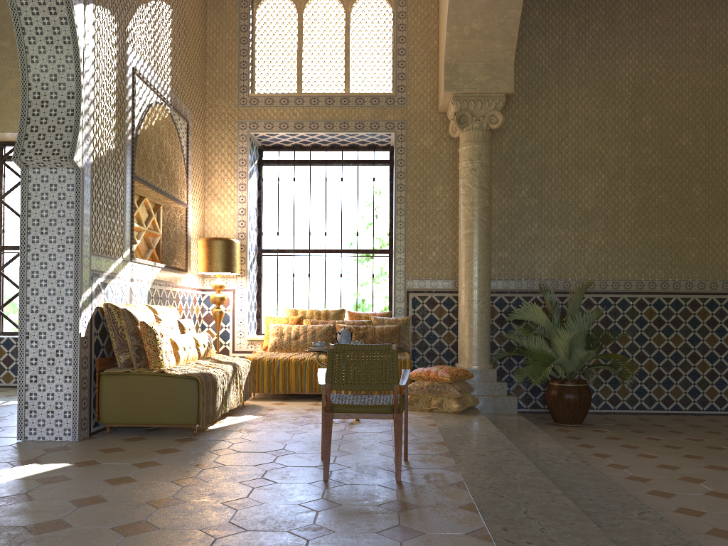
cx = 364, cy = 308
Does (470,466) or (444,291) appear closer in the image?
(470,466)

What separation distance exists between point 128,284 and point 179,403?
2.08 metres

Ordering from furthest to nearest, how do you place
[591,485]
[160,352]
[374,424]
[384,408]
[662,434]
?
1. [662,434]
2. [374,424]
3. [160,352]
4. [591,485]
5. [384,408]

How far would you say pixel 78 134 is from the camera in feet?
23.2

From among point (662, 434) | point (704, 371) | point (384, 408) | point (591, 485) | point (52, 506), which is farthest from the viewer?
point (704, 371)

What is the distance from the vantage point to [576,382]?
1040 centimetres

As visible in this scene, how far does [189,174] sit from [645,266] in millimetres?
8597

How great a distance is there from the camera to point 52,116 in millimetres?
7140

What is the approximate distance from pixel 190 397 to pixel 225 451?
1.08m

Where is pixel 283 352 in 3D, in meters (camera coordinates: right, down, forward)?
(-1.45, 0.80, 11.35)

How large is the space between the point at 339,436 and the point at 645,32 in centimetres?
984

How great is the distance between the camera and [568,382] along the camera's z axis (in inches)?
410

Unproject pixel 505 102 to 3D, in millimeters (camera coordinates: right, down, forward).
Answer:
(2474, -3601, 11034)

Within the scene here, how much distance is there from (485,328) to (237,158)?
5733 mm

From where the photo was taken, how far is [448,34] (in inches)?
419

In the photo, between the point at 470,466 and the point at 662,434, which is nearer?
the point at 470,466

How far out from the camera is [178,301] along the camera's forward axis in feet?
35.0

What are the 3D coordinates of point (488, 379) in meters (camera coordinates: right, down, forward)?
(2.16, 1.25, 10.98)

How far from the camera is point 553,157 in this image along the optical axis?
1197 centimetres

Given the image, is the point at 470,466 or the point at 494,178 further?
the point at 494,178

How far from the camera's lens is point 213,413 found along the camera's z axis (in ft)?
25.9

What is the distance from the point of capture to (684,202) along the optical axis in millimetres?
11892

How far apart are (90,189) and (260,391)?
4606mm
